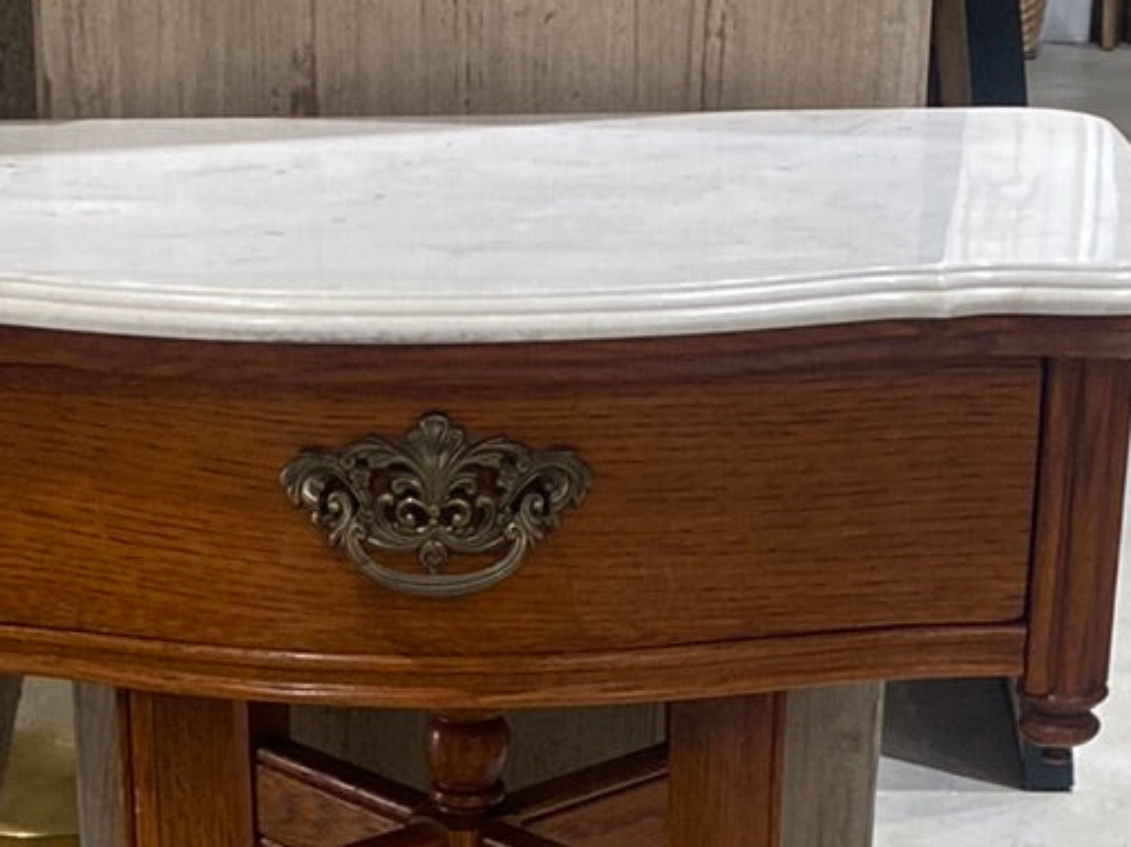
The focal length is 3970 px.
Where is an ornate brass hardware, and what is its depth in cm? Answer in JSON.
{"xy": [436, 503], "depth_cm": 148.6}
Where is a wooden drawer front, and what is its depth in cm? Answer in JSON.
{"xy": [591, 582], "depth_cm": 150.8}
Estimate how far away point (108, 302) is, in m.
1.467
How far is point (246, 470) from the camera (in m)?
1.502
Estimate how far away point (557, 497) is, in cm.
148.9
